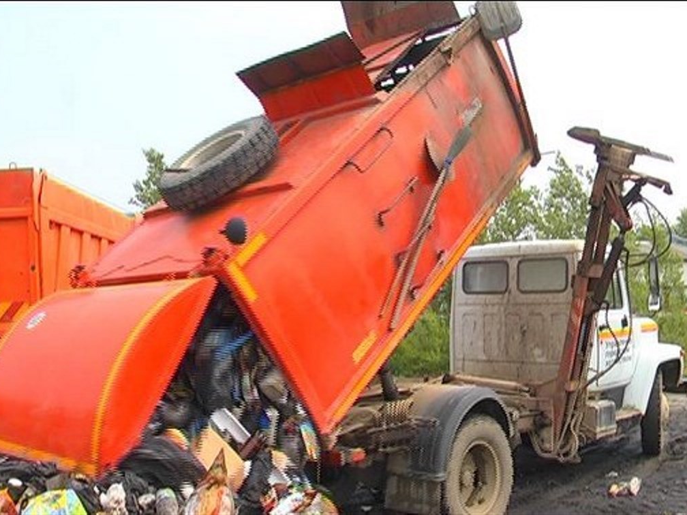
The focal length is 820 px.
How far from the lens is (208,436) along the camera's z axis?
392 centimetres

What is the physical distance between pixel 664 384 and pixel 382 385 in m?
5.13

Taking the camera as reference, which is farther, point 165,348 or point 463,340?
point 463,340

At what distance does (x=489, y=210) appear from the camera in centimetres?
561

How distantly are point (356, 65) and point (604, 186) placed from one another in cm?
274

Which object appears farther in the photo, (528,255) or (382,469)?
(528,255)

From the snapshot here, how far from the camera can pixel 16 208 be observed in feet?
24.4

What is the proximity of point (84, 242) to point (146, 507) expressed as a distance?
542 cm

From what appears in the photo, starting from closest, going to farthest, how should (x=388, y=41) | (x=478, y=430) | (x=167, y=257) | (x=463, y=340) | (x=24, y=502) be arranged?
(x=24, y=502)
(x=167, y=257)
(x=478, y=430)
(x=388, y=41)
(x=463, y=340)

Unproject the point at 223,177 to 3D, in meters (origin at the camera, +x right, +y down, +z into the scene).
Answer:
(-0.67, -0.45, 4.56)

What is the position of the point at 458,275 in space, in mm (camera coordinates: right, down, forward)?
(1095, 172, 7837)

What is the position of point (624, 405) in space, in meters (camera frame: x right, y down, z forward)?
(2.72, 1.43, 7.97)

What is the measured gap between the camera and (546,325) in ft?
23.9

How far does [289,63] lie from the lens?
5.26 metres

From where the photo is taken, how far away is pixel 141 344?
3687 mm

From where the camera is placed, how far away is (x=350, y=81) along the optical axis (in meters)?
5.09

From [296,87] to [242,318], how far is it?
1.94 meters

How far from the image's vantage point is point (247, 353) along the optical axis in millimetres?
4147

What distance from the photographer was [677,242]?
18.8 m

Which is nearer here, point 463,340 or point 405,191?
point 405,191

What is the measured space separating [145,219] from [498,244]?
3768 mm

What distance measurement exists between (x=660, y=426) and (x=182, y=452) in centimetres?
609

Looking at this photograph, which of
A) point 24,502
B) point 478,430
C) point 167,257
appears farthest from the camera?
point 478,430
